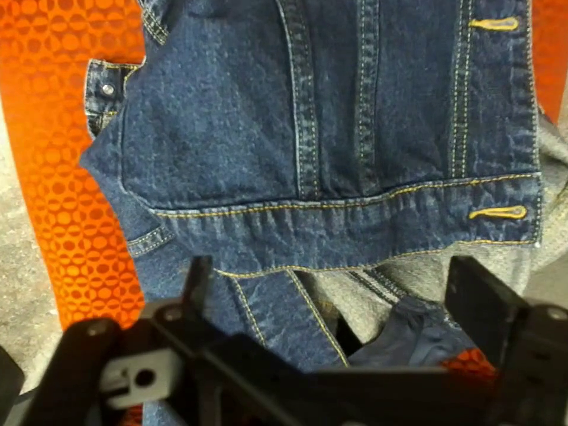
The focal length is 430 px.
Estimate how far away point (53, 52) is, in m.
0.363
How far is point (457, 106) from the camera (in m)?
0.238
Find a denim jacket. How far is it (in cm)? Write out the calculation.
Pixel: (314, 145)
Edges: (99, 185), (539, 185)
Apparent span = 539 - 99 = 440 px
True span: about 25.3 cm
Distance = focal length * true span / apparent span = 430 * 25.3 / 440 = 24.7 cm
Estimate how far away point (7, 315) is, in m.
1.128
